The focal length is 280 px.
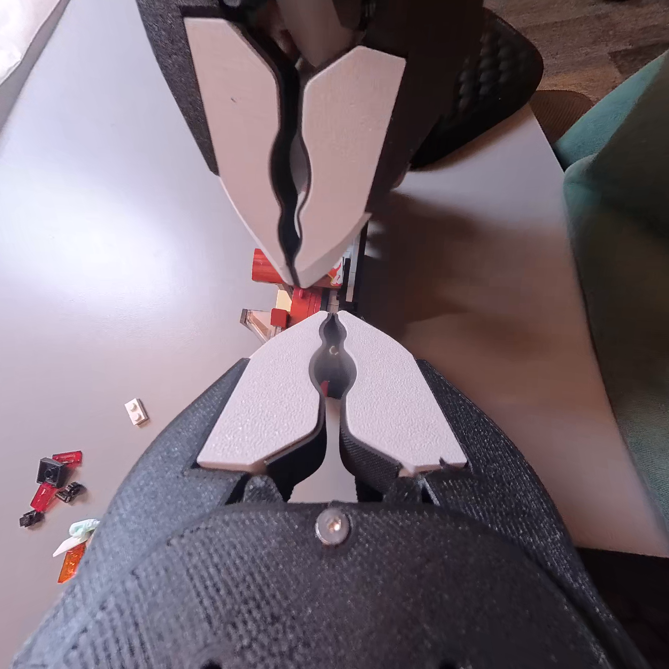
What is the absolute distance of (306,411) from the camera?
0.077 m

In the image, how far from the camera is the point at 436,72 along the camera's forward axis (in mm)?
73

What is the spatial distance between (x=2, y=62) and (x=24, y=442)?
350 millimetres

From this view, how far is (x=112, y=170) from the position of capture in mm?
245

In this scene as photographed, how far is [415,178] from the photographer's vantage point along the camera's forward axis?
0.776 ft

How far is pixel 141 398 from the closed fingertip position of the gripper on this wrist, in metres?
0.153

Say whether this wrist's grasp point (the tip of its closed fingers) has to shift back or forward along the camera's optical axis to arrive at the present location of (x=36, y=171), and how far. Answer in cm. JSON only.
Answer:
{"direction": "forward", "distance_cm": 10.2}

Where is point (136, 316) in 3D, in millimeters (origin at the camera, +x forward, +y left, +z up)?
(211, 149, 13)

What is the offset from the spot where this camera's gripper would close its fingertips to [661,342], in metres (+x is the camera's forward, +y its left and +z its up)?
(0.009, -0.178, -0.013)

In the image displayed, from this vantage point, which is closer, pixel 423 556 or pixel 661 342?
pixel 423 556

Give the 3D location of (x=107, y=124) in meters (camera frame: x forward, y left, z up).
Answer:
(0.259, 0.209, 0.194)

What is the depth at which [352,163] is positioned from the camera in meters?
0.092

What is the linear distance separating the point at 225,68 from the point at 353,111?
0.040 metres

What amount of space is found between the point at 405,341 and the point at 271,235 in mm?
124

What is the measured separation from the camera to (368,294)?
21.2 centimetres

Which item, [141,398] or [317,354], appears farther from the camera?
[141,398]

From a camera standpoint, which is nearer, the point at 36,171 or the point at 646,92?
the point at 646,92

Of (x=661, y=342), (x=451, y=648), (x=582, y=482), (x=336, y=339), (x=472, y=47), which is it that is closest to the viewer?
(x=451, y=648)

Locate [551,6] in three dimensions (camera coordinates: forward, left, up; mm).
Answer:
(1332, -1028, 1555)

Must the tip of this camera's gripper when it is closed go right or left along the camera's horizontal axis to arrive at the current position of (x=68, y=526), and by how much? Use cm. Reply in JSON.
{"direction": "left", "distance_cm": 16.6}

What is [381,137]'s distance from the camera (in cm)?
8.5

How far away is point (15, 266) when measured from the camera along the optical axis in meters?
0.223

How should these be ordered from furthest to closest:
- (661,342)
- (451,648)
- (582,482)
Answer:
1. (582,482)
2. (661,342)
3. (451,648)

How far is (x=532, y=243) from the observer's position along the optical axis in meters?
0.219

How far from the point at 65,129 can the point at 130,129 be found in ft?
0.200

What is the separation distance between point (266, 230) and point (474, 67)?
0.265 m

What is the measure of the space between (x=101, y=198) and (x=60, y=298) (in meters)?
0.091
